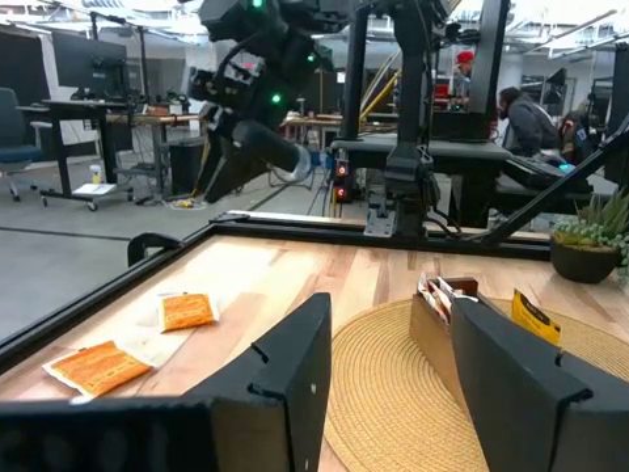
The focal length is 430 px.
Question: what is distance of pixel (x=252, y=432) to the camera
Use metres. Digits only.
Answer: 0.05

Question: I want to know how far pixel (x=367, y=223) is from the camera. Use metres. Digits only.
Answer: 0.78

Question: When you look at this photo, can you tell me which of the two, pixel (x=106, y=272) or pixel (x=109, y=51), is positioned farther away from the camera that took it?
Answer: pixel (x=109, y=51)

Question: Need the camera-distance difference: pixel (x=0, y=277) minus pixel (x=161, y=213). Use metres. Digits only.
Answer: -1.06

